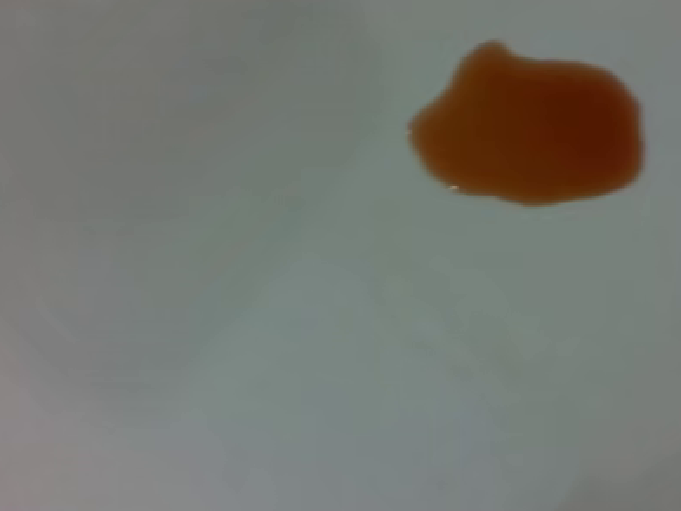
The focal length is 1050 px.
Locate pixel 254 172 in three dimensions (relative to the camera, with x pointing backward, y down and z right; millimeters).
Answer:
(-250, -19, -20)

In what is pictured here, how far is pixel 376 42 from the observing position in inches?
10.16

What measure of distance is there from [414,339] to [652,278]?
0.055m

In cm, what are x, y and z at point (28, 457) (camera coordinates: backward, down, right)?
(-23.3, 4.4, -6.7)

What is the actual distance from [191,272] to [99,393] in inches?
1.32

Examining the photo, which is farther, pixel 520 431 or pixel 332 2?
pixel 332 2

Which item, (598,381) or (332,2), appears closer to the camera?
(598,381)

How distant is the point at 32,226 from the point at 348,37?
0.087 metres

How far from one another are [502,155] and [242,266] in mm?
66

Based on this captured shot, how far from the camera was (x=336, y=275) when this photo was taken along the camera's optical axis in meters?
0.239

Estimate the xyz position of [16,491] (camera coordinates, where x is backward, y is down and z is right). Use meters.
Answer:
(-0.231, 0.050, -0.069)

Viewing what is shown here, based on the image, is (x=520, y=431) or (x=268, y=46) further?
(x=268, y=46)

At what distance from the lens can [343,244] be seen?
0.242 meters

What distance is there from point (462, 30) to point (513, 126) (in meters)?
0.029

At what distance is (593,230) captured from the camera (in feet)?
0.774

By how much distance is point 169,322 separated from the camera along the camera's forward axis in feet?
0.789

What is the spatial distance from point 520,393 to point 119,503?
89mm

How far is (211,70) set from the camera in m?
0.260

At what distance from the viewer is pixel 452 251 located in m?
0.238

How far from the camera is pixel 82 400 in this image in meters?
0.236

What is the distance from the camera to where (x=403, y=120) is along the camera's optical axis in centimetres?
25.0
